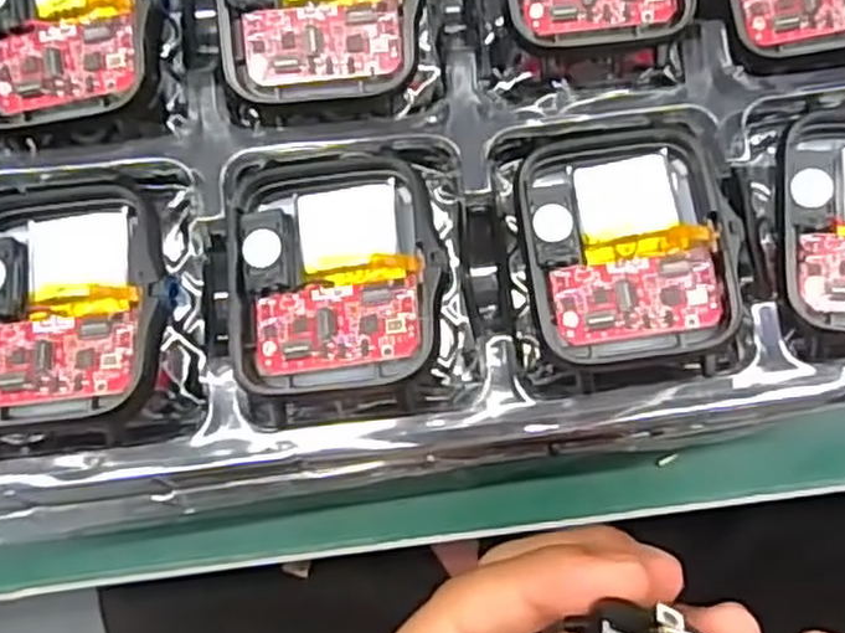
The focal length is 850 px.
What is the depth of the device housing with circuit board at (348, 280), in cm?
15.6
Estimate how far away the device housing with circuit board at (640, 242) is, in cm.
15.9
